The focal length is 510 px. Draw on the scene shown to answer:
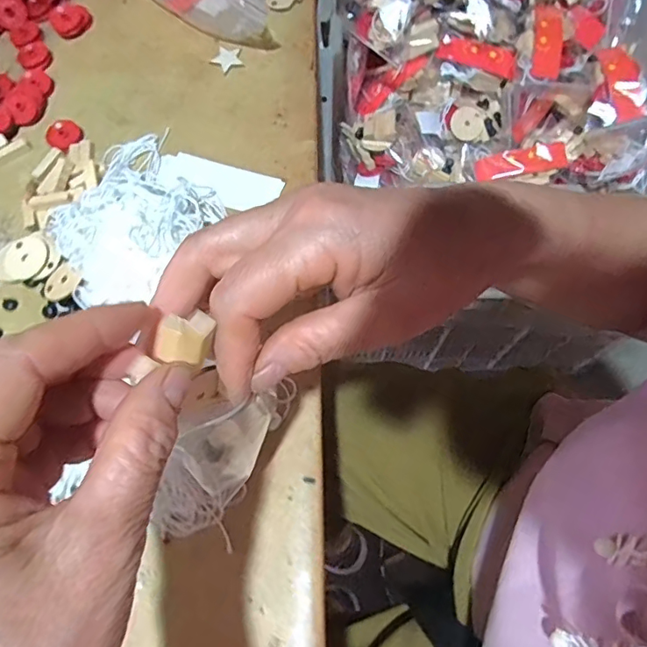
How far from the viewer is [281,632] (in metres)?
0.29

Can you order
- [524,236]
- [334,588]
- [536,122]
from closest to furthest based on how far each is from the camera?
[524,236] < [536,122] < [334,588]

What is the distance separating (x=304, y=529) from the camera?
1.035 ft

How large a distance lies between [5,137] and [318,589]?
1.373ft

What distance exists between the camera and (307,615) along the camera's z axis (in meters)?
0.30

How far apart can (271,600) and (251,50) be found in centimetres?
43.0

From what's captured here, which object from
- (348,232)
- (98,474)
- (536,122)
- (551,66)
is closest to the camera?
(98,474)

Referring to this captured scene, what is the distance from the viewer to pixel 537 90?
504 millimetres

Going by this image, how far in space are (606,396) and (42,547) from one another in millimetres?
464

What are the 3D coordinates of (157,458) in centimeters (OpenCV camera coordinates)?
(-5.1, 4.1, 15.6)

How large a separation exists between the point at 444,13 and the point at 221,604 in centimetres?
55.7

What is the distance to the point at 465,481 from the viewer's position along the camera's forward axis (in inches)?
18.10

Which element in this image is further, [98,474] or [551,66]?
[551,66]

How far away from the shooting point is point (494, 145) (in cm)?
55.6

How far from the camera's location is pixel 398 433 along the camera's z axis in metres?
0.45

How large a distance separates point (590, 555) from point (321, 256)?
0.23 m

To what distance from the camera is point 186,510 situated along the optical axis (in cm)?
32.0

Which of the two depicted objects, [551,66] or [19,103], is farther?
[551,66]

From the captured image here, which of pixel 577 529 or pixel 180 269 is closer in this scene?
pixel 180 269

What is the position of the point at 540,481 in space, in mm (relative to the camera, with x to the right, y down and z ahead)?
(147, 108, 348)

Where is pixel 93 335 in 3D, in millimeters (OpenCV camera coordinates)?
(-73, 4, 163)

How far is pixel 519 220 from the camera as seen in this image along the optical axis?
20.6 cm

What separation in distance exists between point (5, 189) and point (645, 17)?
0.61m
